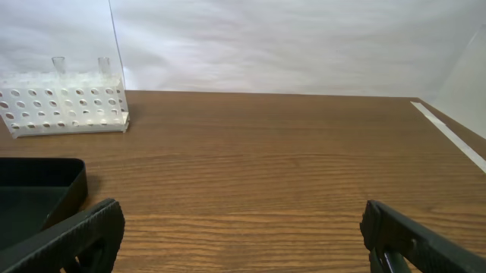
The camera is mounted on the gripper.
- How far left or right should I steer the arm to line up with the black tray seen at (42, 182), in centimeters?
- 27.1 centimeters left
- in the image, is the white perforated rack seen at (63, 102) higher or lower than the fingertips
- higher
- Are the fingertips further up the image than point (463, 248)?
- yep
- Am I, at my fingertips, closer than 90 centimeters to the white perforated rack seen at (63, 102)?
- yep
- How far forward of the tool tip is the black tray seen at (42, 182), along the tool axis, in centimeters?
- 15.1 centimeters
